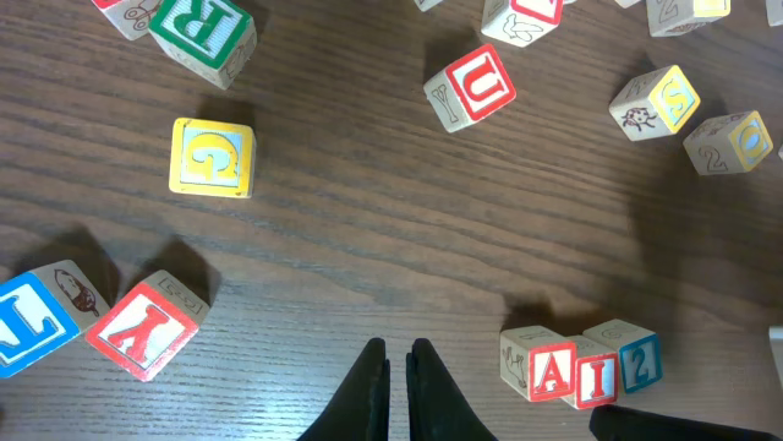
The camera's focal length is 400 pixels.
If the yellow cube @ [213, 146] rolls and bumps the blue-lettered block @ [629, 338], does the blue-lettered block @ [629, 338] get pushed left or right as the camera sees it? -> Right.
On which side should I place a label so it stays clear of the blue-lettered block @ [629, 338], right or left? -> Left.
Which way does the yellow cube @ [213, 146] travel if it's shoved outward, away from the photo's middle, left or right? -> Left.
Would the blue-lettered block @ [629, 338] need a longer hook than the yellow cube @ [213, 146] to pull it in to the camera? -> Yes.
